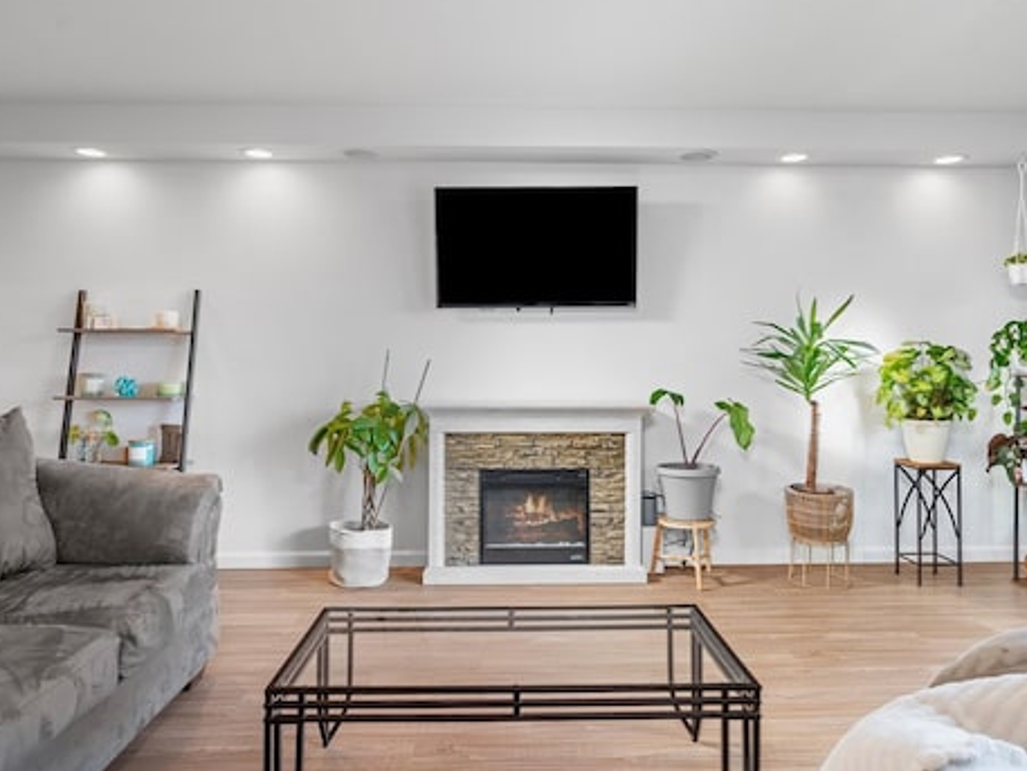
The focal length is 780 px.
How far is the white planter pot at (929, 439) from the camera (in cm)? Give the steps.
Endpoints: (901, 438), (950, 438)
True size ≈ 27.4 cm
Size in pixels = 950 − 901 = 49 px
Distance from the camera = focal length × true size / size in pixels = 780 × 27.4 / 49 = 436.2 cm
